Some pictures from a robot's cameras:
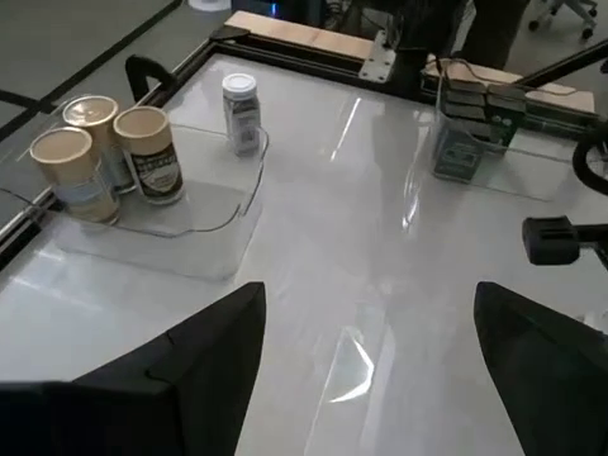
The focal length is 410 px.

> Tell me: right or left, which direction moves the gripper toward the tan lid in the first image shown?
left
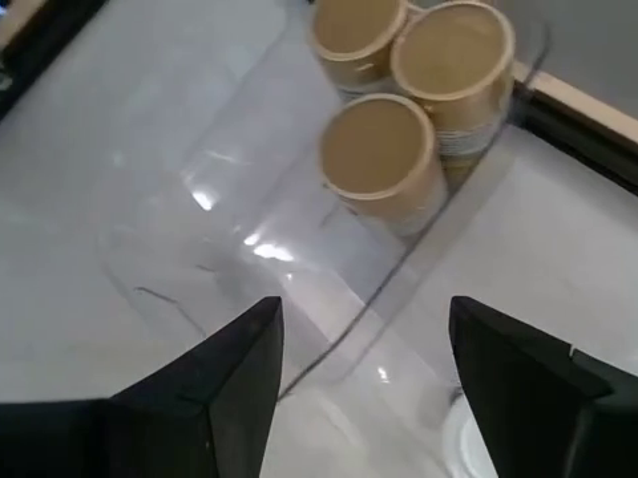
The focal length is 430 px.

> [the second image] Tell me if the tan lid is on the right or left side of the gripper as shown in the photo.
right
